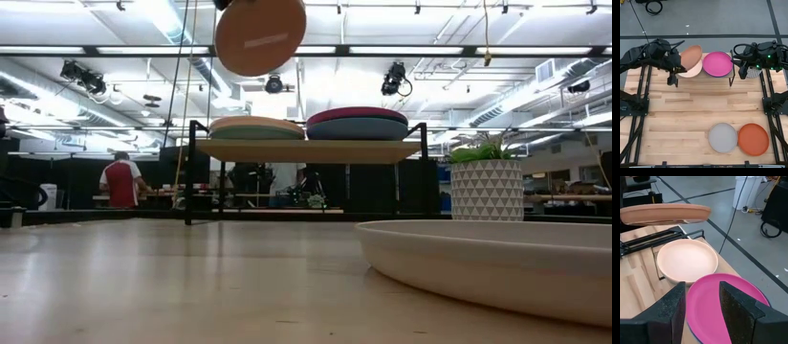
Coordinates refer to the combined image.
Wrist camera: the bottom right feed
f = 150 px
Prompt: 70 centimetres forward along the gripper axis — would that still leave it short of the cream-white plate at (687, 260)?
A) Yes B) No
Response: B

